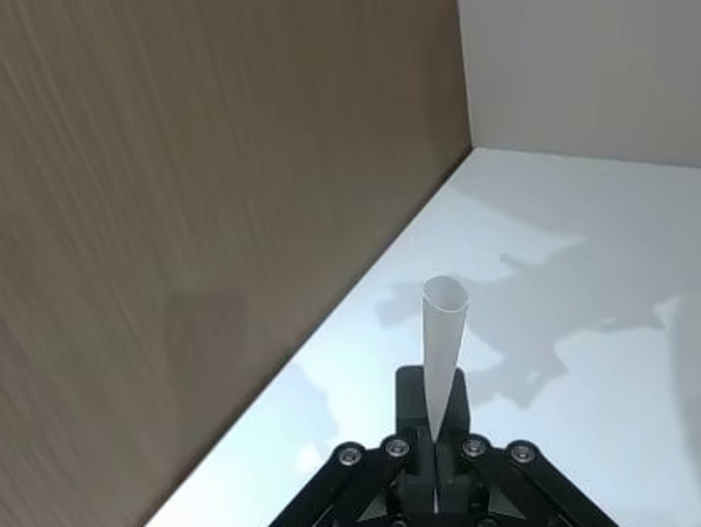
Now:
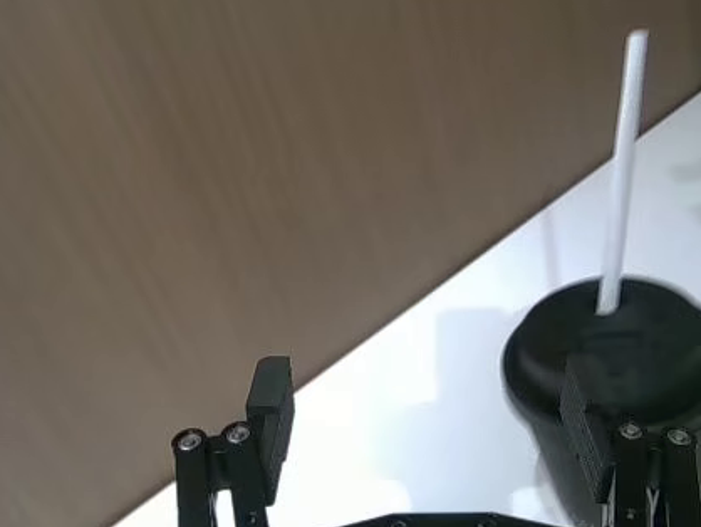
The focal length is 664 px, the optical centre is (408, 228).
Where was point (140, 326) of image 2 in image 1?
out of view
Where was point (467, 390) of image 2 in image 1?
out of view
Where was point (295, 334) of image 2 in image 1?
[86, 513]
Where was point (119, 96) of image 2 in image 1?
out of view
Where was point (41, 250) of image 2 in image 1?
out of view
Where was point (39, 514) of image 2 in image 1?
out of view
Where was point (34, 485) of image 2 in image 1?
out of view
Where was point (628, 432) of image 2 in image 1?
on the gripper
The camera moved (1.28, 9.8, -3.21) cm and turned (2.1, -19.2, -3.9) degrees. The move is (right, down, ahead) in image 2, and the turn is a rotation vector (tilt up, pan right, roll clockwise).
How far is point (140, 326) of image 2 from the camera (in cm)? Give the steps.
In image 1: out of view, so can't triangulate
Depth: about 36.5 cm
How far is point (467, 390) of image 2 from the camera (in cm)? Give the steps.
In image 1: out of view, so can't triangulate
Depth: about 41.6 cm
